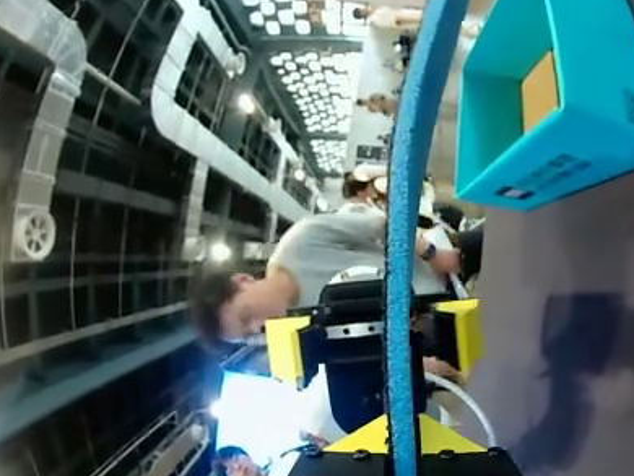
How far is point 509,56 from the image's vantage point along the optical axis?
0.504 meters

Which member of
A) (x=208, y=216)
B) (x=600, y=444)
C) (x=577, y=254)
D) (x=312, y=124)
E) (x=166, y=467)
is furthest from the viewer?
(x=312, y=124)

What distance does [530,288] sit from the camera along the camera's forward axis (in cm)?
49.6

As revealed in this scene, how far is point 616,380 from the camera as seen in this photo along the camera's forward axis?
0.781 ft

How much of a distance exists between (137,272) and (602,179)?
598.1 cm

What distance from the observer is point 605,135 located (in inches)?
8.89

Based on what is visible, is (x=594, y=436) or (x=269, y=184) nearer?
(x=594, y=436)

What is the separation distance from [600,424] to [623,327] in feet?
0.399

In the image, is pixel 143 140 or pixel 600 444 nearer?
pixel 600 444

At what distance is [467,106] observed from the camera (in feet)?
1.905

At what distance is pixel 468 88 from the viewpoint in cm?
58.4

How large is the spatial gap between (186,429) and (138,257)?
3.212 meters

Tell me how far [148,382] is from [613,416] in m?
6.056

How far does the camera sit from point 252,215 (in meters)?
7.966

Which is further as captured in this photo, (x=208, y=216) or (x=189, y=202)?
(x=208, y=216)

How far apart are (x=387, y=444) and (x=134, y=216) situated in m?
5.833

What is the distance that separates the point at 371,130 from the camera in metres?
6.806

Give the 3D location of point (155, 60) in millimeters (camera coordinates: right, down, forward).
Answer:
(-2619, -2713, 4319)

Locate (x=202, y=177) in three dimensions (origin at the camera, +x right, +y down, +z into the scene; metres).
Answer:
(-2.235, -1.182, 6.290)

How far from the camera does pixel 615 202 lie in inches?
11.40

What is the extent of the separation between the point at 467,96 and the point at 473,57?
0.272 feet

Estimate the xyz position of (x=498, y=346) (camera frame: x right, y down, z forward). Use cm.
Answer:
(36.5, 22.0, 60.1)

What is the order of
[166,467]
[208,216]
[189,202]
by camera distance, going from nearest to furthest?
[166,467], [189,202], [208,216]
